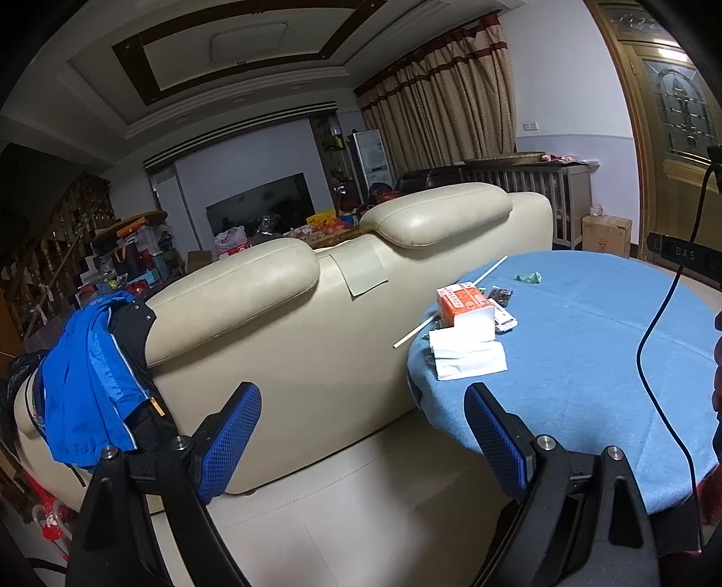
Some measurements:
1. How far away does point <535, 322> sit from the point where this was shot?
That's 51.1 centimetres.
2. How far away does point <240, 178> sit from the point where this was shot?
That's 365.7 centimetres.
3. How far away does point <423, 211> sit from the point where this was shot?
That's 68.5 centimetres.
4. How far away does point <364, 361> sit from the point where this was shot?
That's 73.8 centimetres.
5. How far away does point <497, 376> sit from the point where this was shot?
That's 42.3 centimetres.
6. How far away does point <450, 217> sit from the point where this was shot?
That's 69.5 centimetres.
